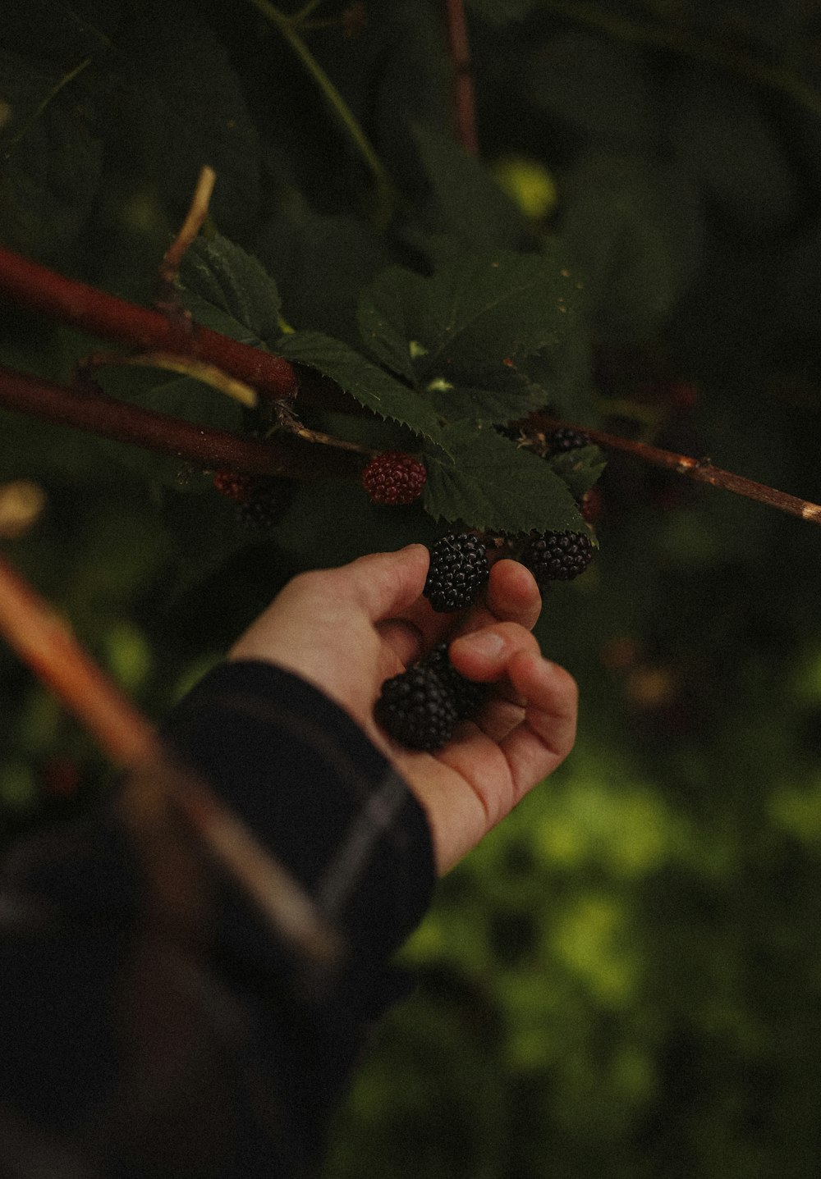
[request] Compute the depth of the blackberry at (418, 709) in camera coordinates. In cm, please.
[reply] 31.2
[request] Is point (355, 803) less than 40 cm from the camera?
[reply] yes
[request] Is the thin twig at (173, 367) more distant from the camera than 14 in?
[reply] no
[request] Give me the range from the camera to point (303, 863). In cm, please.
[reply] 28.0
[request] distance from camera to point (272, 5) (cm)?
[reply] 38.4
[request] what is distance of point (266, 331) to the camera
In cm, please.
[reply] 31.5
